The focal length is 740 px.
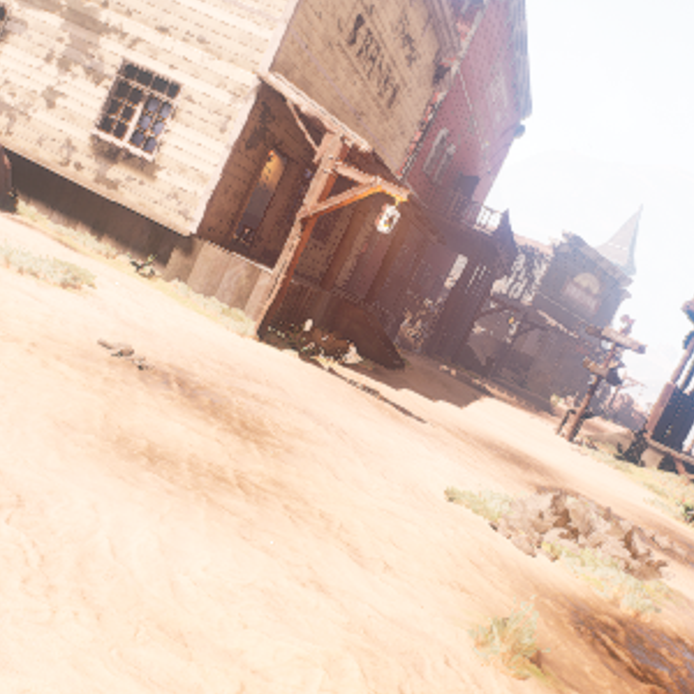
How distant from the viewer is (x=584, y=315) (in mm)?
46401

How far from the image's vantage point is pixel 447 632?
411 centimetres

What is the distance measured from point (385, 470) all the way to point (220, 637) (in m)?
4.42

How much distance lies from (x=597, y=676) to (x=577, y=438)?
18.2 meters

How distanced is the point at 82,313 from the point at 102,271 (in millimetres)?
3740

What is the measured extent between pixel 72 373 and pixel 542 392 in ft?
113

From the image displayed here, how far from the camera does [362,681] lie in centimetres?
323

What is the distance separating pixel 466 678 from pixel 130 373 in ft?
13.8

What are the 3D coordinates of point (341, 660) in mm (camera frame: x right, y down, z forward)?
(-18, 1426, 3335)

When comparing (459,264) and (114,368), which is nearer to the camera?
(114,368)

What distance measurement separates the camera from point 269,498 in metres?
5.06

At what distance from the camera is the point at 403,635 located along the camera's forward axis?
3907 mm

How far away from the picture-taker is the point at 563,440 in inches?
750

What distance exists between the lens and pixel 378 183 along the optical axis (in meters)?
11.0

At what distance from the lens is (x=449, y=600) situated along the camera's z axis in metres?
4.67

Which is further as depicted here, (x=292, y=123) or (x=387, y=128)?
(x=387, y=128)

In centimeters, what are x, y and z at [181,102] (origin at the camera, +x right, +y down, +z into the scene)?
(-296, -442, 1379)

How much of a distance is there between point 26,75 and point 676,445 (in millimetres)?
21765

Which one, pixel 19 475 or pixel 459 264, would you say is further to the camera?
pixel 459 264

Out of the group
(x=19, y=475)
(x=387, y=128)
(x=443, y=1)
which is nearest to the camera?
(x=19, y=475)

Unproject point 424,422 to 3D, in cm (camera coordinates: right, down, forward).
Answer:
(126, 121, 1171)

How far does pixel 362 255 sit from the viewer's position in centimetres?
2471

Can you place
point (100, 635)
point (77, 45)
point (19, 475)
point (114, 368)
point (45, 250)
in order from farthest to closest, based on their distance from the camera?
1. point (77, 45)
2. point (45, 250)
3. point (114, 368)
4. point (19, 475)
5. point (100, 635)
